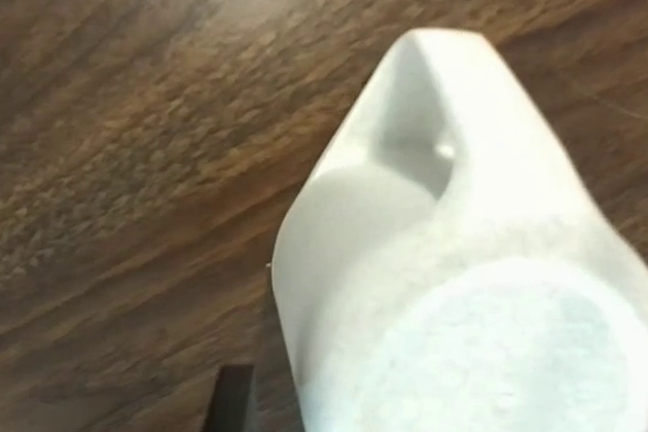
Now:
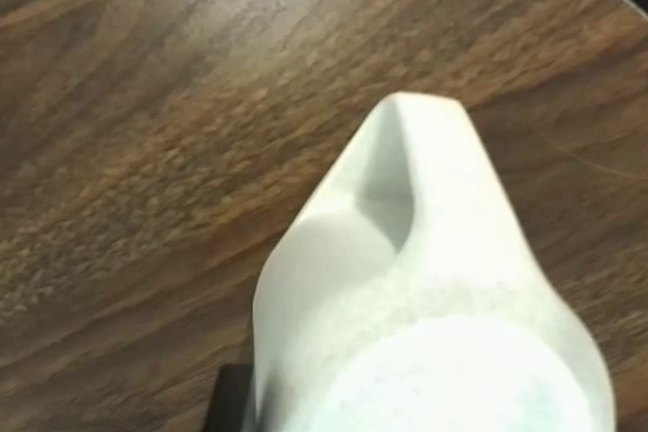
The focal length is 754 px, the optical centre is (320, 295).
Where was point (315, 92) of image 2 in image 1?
[325, 34]
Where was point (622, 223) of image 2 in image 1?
[646, 170]
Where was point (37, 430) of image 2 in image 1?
[41, 399]
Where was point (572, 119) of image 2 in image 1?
[595, 60]
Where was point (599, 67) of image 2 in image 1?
[623, 4]
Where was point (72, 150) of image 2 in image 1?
[69, 101]
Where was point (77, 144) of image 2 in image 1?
[75, 95]
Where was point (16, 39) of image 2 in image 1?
out of view
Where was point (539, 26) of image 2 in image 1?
out of view
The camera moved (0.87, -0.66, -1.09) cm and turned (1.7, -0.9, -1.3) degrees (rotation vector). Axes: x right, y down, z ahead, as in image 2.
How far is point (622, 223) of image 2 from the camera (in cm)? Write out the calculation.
Same point in image 1: (646, 170)
Lens distortion: small
With the camera's turn undone = (646, 170) rotated by (-1.7, 0.9, 1.3) degrees = (661, 200)
Shift in x = 661 − 622 = 39 px
Pixels from centre = 661 − 320 = 341 px
Depth = (focal length × move right − pixels from centre × move ahead) / shift = (754 × 0.87 − 341 × (-1.09)) / 39 = (655.98 − (-371.69)) / 39 = 1027.67 / 39 = 26.4 cm
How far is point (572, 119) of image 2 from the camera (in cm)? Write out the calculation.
Same point in image 1: (595, 60)
Lens distortion: small
With the camera's turn undone = (595, 60) rotated by (-1.7, 0.9, 1.3) degrees = (611, 89)
Shift in x = 611 − 572 = 39 px
Pixels from centre = 611 − 320 = 291 px
Depth = (focal length × move right − pixels from centre × move ahead) / shift = (754 × 0.87 − 291 × (-1.09)) / 39 = (655.98 − (-317.19)) / 39 = 973.17 / 39 = 25.0 cm
